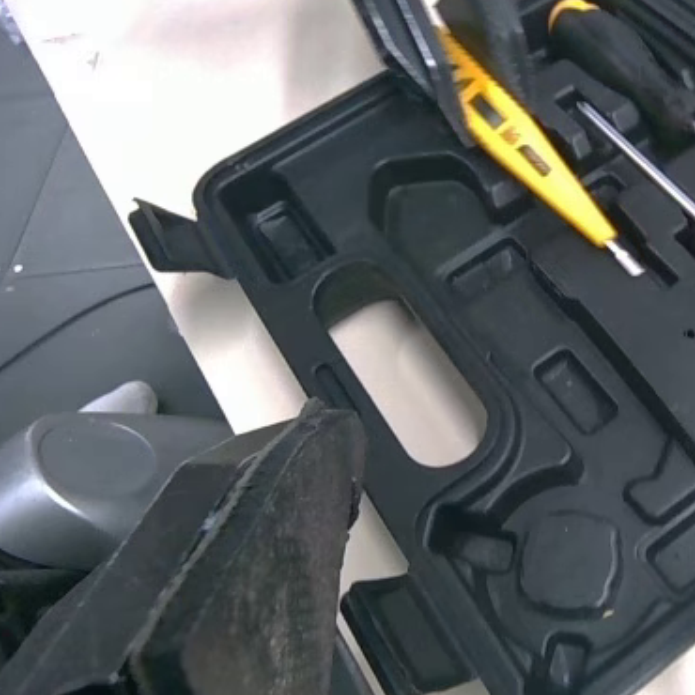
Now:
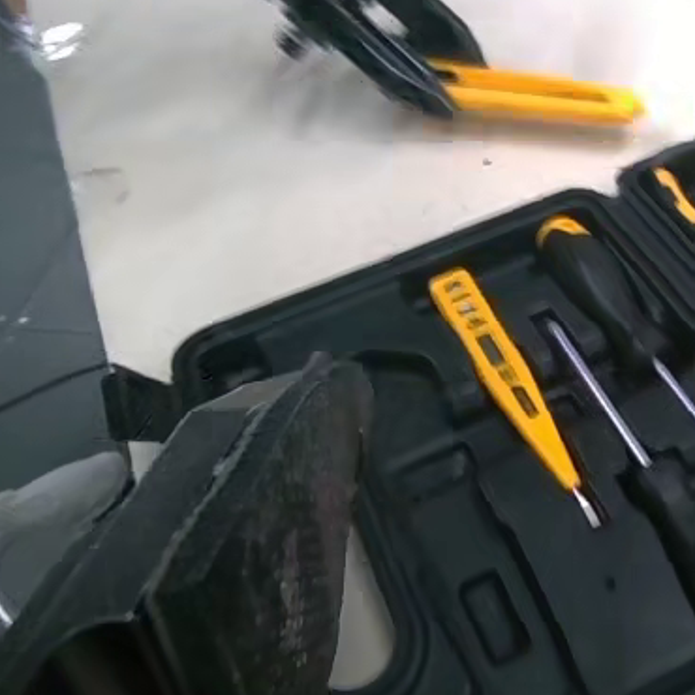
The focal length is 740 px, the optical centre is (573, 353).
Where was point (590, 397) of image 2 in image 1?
[634, 167]
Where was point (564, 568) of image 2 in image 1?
[640, 329]
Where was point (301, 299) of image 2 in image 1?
[311, 120]
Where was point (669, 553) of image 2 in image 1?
out of view
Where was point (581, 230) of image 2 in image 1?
[593, 7]
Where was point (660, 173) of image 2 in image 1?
out of view
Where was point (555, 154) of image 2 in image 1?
out of view
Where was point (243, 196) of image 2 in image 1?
[221, 41]
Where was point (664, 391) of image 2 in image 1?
out of view
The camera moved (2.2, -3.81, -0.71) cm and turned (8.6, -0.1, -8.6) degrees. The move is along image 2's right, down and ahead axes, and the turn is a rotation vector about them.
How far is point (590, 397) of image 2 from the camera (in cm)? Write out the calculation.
In image 1: (634, 167)
Lens distortion: small
Without the rotation = (634, 167) rotated by (-8.6, 0.1, 8.6) degrees = (652, 292)
Parallax in y = 292 - 397 = -105 px
Pixels from centre = 292 - 353 = -61 px
Depth = (focal length · move down - pixels from centre · move ahead) / parallax = (740 · (-3.81) - (-61) · (-0.71)) / (-105) = (-2819.4 - 43.31) / (-105) = -2862.71 / (-105) = 27.3 cm
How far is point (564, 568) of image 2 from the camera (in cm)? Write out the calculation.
In image 1: (640, 329)
Lens distortion: small
Without the rotation = (640, 329) rotated by (-8.6, 0.1, 8.6) degrees = (636, 451)
Parallax in y = 451 - 568 = -117 px
Pixels from centre = 451 - 353 = 98 px
Depth = (focal length · move down - pixels from centre · move ahead) / parallax = (740 · (-3.81) - 98 · (-0.71)) / (-117) = (-2819.4 - (-69.58)) / (-117) = -2749.82 / (-117) = 23.5 cm
